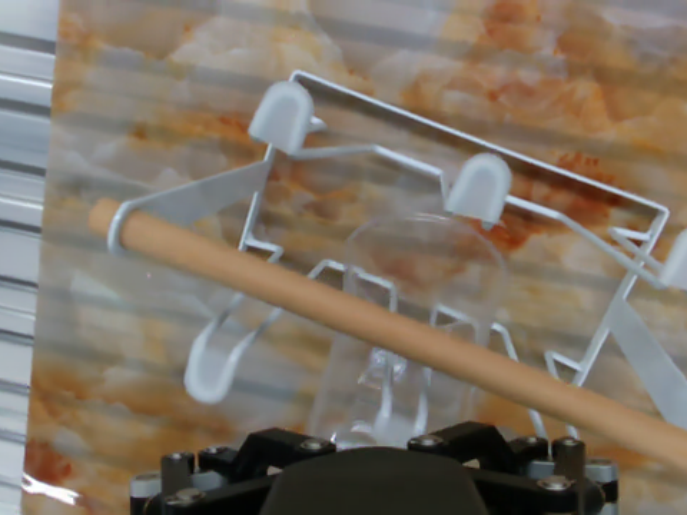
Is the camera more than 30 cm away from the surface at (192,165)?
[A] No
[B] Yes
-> B
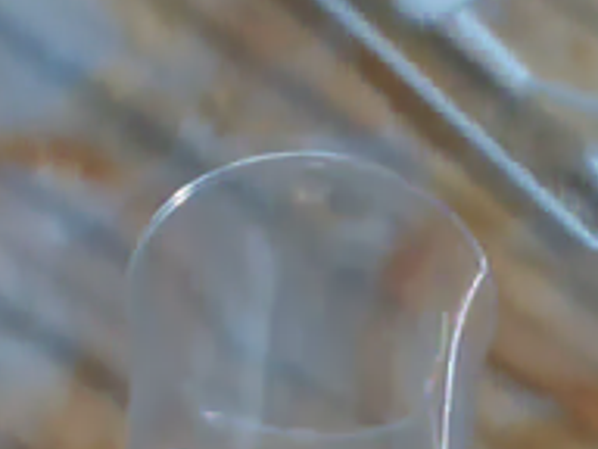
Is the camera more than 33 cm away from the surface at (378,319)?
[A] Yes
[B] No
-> A
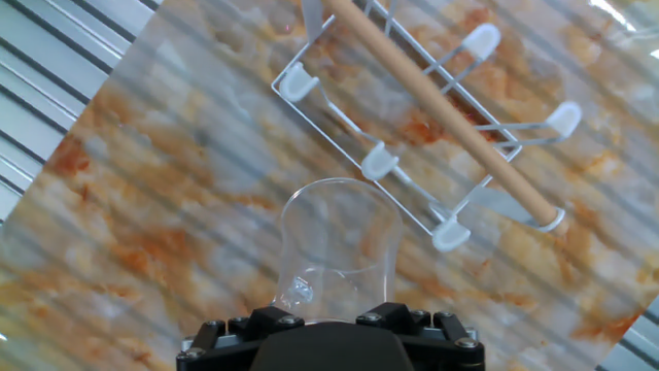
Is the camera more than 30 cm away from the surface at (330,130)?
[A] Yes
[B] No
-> A
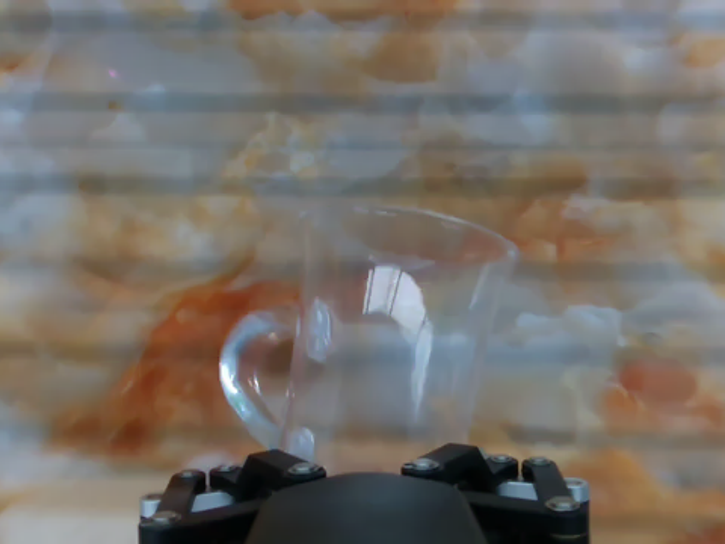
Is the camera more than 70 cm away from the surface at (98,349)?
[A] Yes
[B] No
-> B
